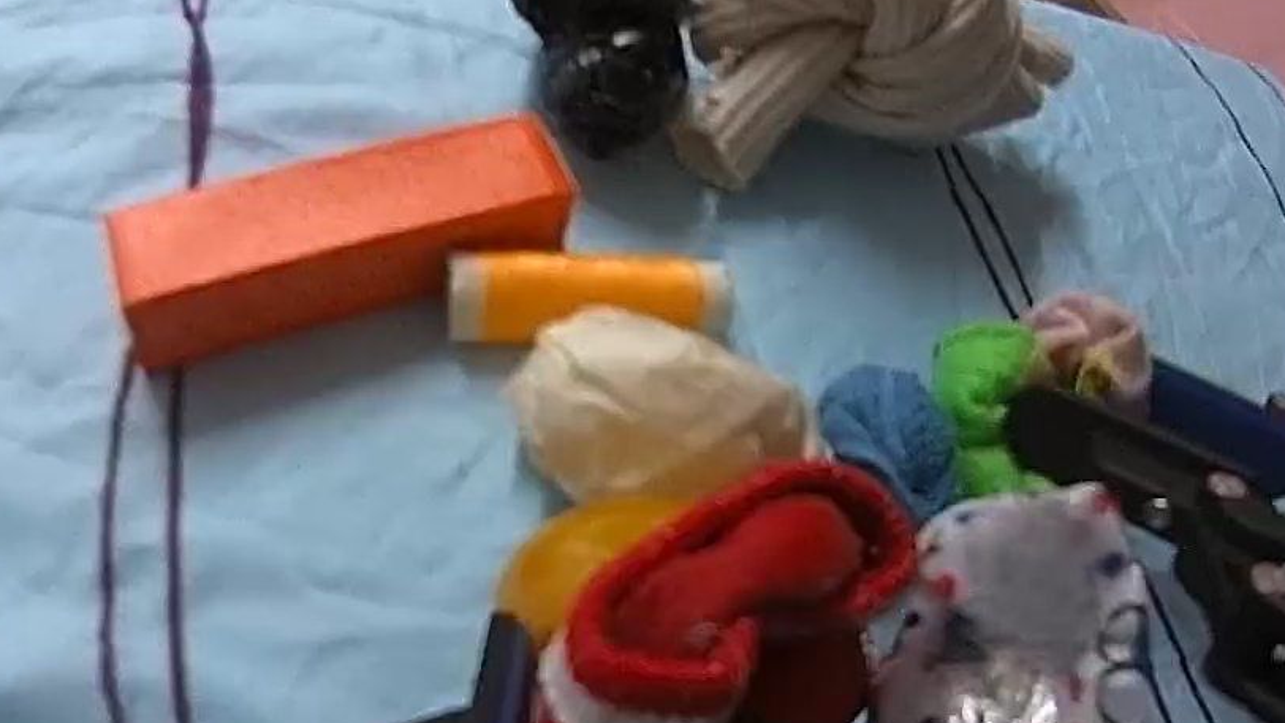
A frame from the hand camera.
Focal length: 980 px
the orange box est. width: 31 millimetres
